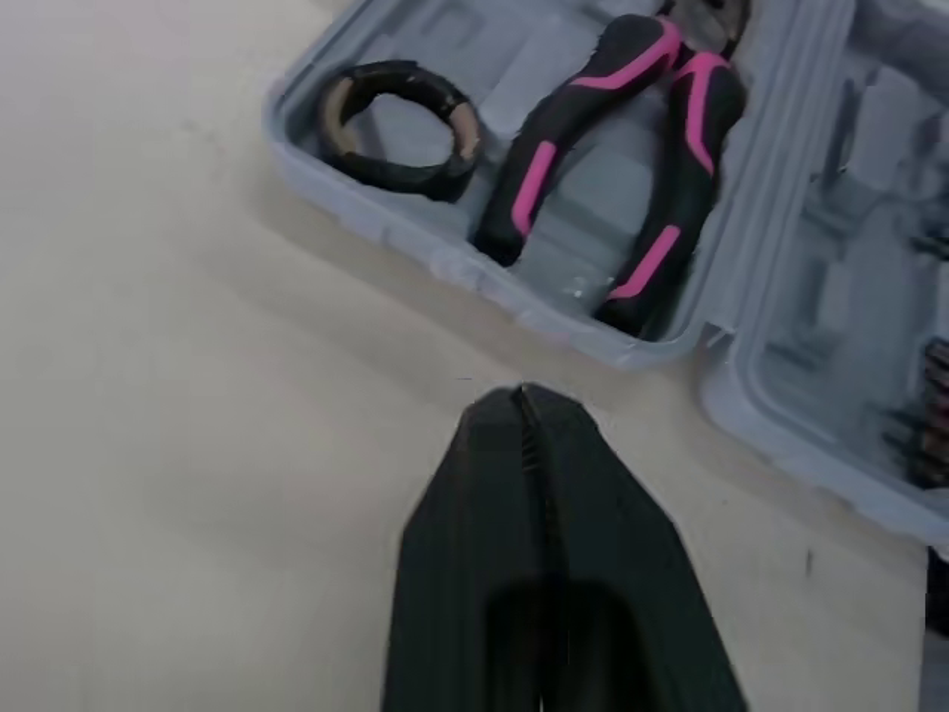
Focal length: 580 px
Query: Which way should the wrist camera pan, left or right, to push the pliers at (x=641, y=48) out of the image soonest?
1: right 2: left
Result: 2: left
Query: Rotate this picture by 180°. Which side is the pliers at (x=641, y=48) on relative to the black tape roll at (x=347, y=92), right or left?
1: left 2: right
Result: 1: left
